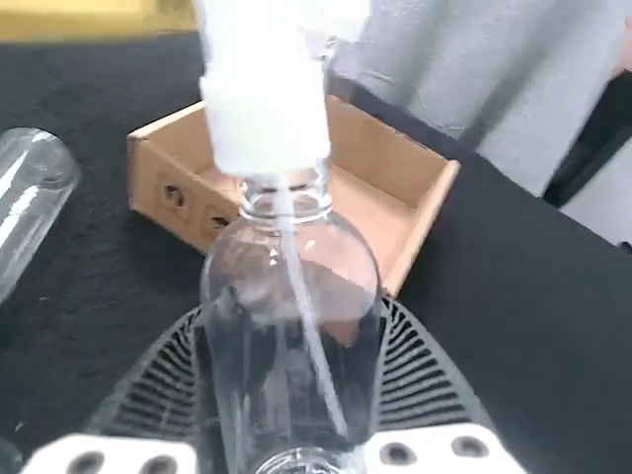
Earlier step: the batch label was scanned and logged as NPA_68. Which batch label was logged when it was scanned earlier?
The batch label was logged as NPA_68.
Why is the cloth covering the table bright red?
The table covering isn't red; it is black.
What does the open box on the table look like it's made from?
It looks like it is made of cardboard.
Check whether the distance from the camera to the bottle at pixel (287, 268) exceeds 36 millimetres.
yes
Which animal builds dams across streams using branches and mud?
The beaver
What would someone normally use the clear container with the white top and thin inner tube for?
It is normally used to hold a liquid and dispense it through the top.
